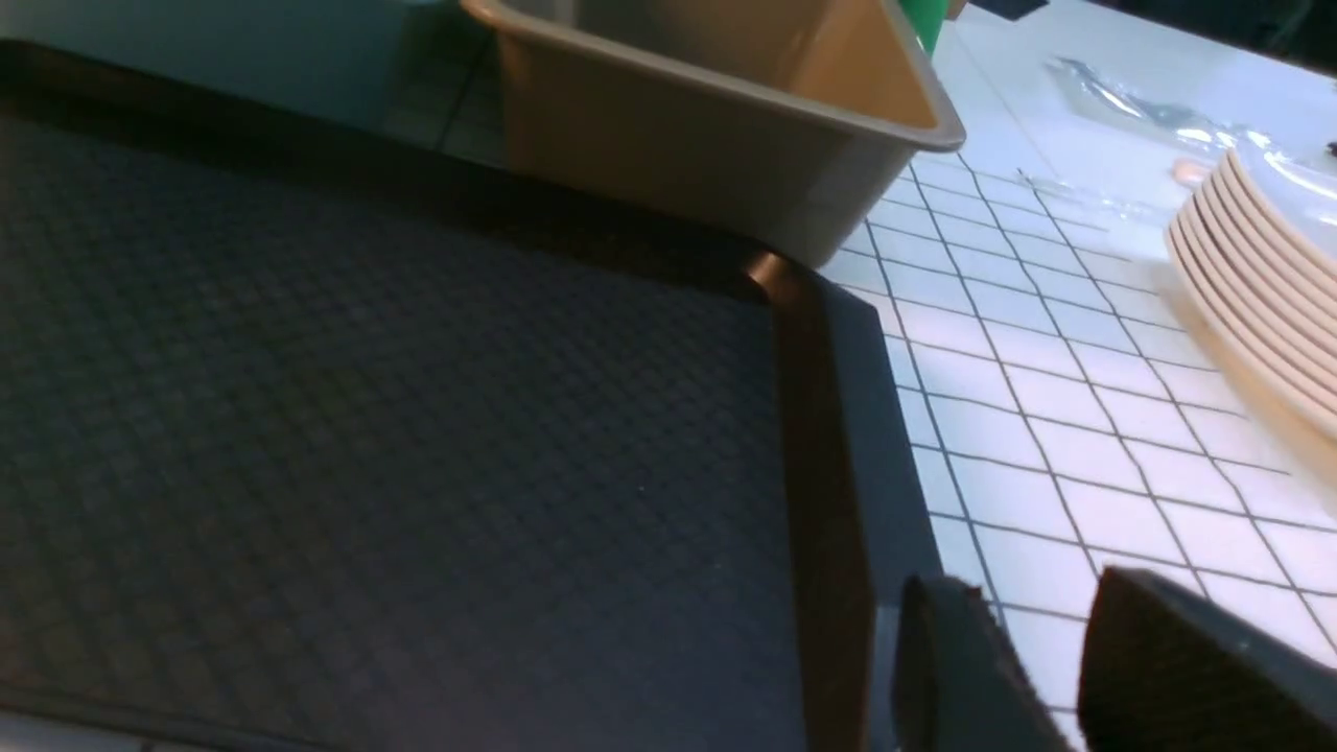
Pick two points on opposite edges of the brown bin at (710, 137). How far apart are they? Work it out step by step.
Physical span ≈ 19.0 cm
Opposite edges: (505, 134), (965, 134)
Apparent span = 965 − 505 = 460 px
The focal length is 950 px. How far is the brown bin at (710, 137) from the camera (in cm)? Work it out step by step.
Depth = focal length × physical span ÷ apparent span = 950 × 19.0 ÷ 460 = 39.2 cm
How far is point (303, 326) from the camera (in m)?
0.322
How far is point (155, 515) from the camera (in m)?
0.248
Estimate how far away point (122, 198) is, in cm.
35.2
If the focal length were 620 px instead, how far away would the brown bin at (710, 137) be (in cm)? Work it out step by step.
Depth = focal length × physical span ÷ apparent span = 620 × 19.0 ÷ 460 = 25.6 cm
